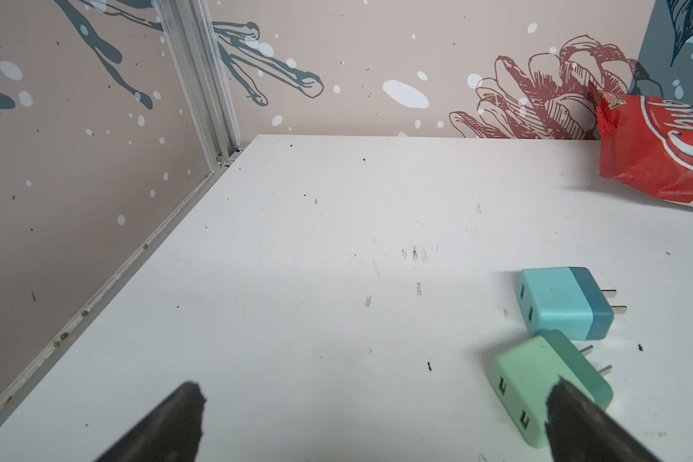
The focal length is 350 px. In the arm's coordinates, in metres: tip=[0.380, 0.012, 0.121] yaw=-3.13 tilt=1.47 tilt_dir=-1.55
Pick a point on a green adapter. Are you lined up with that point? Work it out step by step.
Green adapter: at (520, 387)
Where the gripper would land if it went straight down: below the picture
Error right in the picture ≈ 0.074 m
Error up in the picture ≈ 0.051 m
Picture right, in the arm's axes = (cos(yaw), sin(yaw)) = (cos(-3.13), sin(-3.13)) = (-1.000, -0.012)
Picture up, in the arm's axes = (-sin(yaw), cos(yaw)) = (0.012, -1.000)
Move = error right * picture right + error up * picture up = 0.074 * (-1.000, -0.012) + 0.051 * (0.012, -1.000) = (-0.073, -0.052) m
Target = tip + move = (0.380, 0.012) + (-0.073, -0.052) = (0.307, -0.040) m
Length of the move = sqrt((-0.073)^2 + (-0.052)^2) = 0.090 m
Lined up (within 0.02 m)? 0.090 >= 0.02, so no
